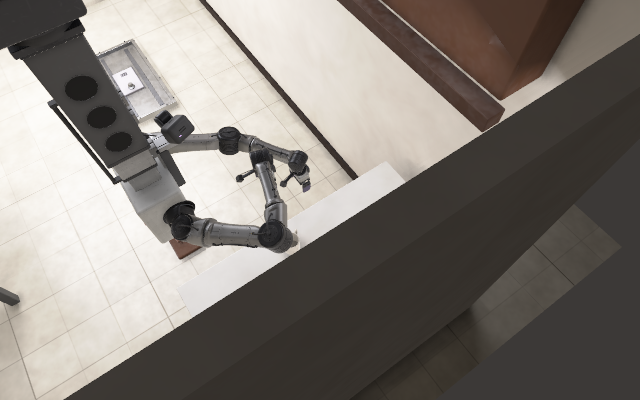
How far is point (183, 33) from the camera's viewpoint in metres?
4.338

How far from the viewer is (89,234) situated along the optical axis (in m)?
3.291

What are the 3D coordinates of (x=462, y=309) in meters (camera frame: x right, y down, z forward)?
(0.862, 0.663, 2.671)

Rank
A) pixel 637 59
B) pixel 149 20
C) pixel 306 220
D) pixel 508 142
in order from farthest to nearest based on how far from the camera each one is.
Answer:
pixel 149 20, pixel 306 220, pixel 637 59, pixel 508 142

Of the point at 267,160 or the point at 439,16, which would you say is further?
the point at 267,160

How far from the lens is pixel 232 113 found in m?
3.831

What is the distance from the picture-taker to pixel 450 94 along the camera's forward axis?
4.930 feet

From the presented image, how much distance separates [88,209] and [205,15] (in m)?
2.298

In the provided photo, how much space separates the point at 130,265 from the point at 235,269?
1.293 m

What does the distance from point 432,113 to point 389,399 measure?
174.0 cm

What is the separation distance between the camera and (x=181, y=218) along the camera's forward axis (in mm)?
1650

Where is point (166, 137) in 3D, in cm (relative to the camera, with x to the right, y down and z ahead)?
(-52.6, -21.4, 151.3)

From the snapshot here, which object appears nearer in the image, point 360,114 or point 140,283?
point 360,114

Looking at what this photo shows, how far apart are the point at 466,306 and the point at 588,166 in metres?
1.732

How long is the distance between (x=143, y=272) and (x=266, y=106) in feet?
5.609

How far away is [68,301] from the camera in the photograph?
9.988ft

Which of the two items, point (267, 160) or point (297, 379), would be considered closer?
point (297, 379)

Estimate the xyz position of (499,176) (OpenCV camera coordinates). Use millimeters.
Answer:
(269, -35, 661)

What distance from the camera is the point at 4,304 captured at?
3043 mm

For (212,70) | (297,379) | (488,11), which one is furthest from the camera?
(212,70)

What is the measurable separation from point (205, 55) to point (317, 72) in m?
1.642

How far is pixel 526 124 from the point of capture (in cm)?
70.8

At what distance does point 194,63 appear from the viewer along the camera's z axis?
162.80 inches
